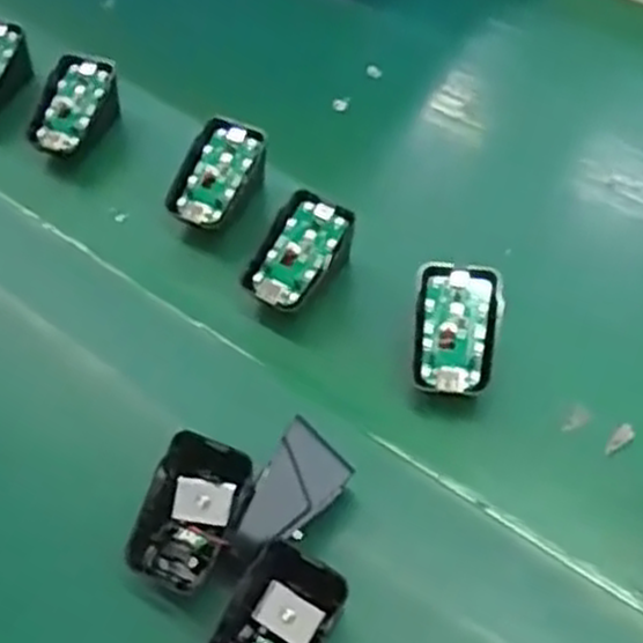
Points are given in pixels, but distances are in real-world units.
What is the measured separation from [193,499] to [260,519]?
4.3 cm

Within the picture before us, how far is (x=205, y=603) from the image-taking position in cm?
40.1

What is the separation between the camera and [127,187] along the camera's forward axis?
58.8 centimetres

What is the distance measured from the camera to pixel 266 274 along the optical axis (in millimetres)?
509

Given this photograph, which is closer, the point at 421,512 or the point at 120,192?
the point at 421,512

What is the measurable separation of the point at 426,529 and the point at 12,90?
428 millimetres

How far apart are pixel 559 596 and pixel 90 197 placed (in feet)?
1.24

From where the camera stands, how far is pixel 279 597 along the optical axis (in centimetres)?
39.1

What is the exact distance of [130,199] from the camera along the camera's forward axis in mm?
584

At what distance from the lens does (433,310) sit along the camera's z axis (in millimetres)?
474

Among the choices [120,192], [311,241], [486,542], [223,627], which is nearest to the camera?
[223,627]

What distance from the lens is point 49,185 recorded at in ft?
1.93

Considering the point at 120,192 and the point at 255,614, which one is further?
the point at 120,192

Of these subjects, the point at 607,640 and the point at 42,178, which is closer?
the point at 607,640

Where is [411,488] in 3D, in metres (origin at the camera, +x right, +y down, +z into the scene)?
(0.045, 0.084, 0.443)

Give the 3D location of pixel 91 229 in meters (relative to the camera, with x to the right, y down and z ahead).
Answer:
(-0.147, -0.059, 0.570)

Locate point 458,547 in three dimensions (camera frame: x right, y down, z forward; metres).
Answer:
(0.065, 0.108, 0.420)

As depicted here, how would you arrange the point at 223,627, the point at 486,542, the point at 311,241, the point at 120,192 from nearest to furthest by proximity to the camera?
the point at 223,627, the point at 486,542, the point at 311,241, the point at 120,192

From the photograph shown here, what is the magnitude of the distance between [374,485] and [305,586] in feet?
0.26

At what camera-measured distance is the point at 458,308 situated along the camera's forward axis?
475mm

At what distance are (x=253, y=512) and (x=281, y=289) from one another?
0.15 metres

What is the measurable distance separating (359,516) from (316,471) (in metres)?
0.04

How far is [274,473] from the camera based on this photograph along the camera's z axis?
39.5 cm
